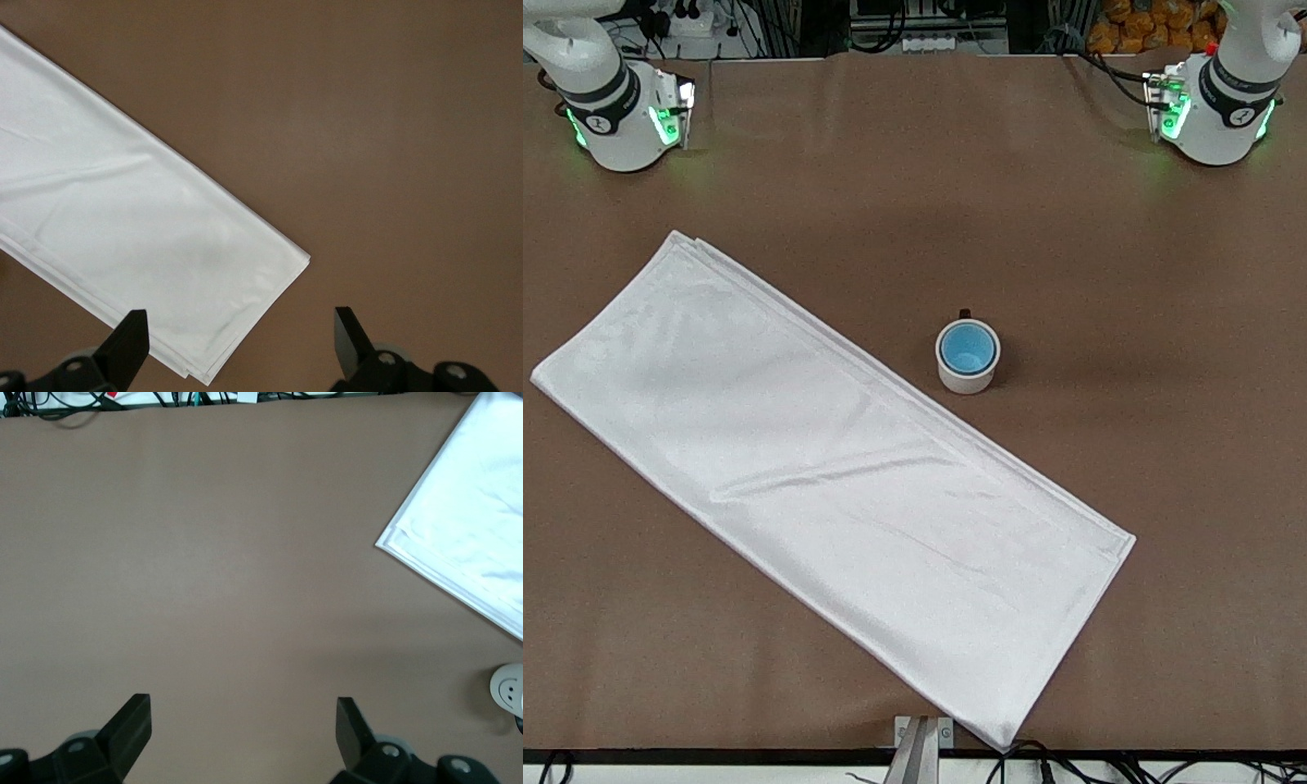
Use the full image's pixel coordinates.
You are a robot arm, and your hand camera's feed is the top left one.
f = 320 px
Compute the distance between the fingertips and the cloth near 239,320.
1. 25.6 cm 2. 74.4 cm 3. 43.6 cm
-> 3
